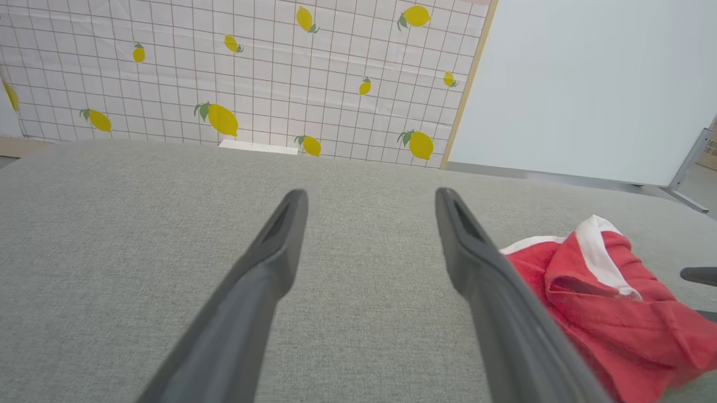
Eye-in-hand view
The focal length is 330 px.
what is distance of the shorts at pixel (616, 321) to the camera About 20.7 centimetres
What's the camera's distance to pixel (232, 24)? About 76.3 centimetres
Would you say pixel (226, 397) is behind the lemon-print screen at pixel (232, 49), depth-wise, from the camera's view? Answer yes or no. No
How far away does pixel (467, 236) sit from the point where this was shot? About 8.5 centimetres
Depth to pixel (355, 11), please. About 77.1 centimetres
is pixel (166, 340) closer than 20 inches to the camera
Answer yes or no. Yes
